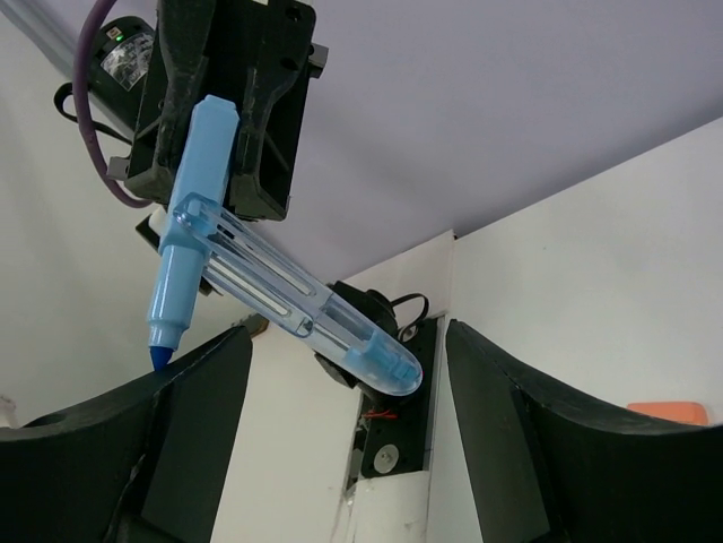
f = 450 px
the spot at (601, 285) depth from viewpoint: 43.1 cm
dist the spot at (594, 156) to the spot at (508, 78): 15.7 cm
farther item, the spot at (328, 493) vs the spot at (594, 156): the spot at (594, 156)
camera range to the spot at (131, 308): 104.6 cm
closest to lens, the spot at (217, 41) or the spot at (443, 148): the spot at (217, 41)
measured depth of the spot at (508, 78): 54.4 cm
